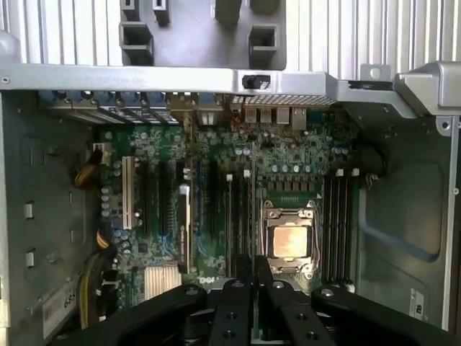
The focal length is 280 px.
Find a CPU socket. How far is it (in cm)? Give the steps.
Pixel: (287, 230)
Opposite edges: (287, 208), (287, 272)
Size in the image = 272 - 208 = 64 px
Actual size: about 8.2 cm
Depth = focal length * actual size / size in the image = 280 * 8.2 / 64 = 35.9 cm
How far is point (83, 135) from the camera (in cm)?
30.9
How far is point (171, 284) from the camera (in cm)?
34.4
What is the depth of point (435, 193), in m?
0.232
